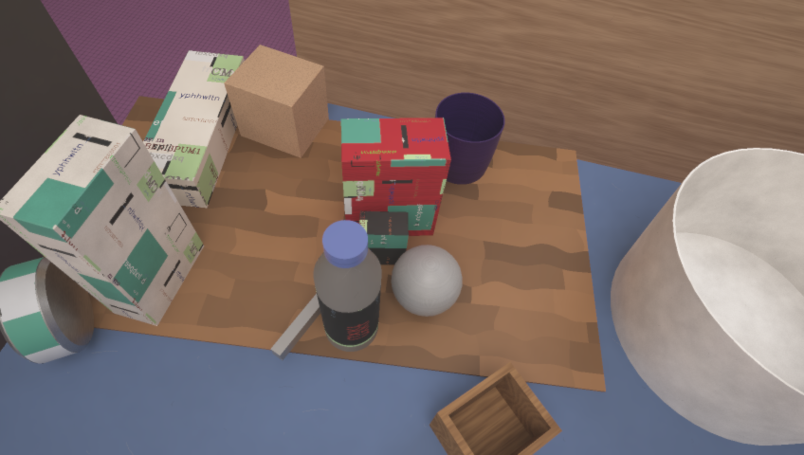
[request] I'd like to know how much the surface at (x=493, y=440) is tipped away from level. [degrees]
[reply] 0 degrees
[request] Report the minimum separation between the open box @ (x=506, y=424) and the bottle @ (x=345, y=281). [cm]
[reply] 9 cm
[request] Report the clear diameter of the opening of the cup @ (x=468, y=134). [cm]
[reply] 7 cm
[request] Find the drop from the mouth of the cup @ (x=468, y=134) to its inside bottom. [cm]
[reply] 7 cm
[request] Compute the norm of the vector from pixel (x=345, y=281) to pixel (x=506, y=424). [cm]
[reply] 20 cm
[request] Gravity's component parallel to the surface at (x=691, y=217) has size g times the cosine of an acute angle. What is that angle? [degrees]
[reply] 4 degrees
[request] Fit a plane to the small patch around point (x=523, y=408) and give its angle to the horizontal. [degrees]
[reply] 90 degrees
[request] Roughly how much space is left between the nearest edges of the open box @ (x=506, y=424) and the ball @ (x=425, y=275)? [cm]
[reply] 7 cm
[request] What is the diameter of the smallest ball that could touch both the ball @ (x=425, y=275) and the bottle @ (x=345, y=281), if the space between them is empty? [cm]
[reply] 2 cm
